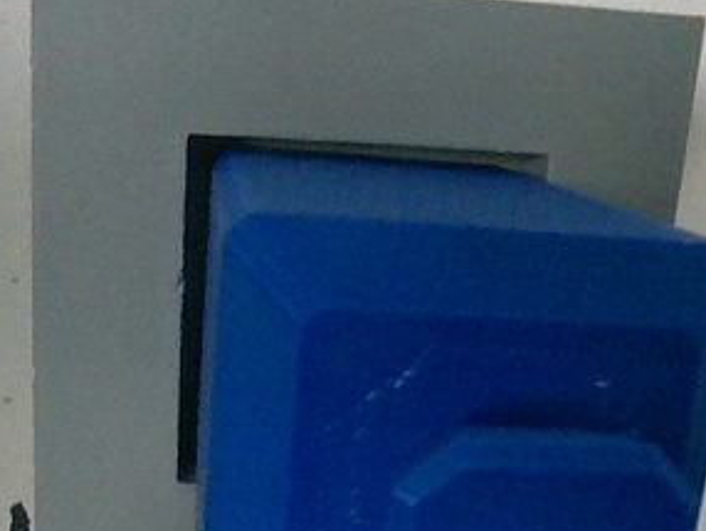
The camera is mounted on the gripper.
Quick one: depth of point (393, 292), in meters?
Estimated at 0.079 meters.
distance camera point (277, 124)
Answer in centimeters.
Approximately 13.4 centimeters.
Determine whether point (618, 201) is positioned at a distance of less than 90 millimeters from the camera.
No.
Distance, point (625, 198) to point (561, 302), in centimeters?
roughly 6.9 centimeters
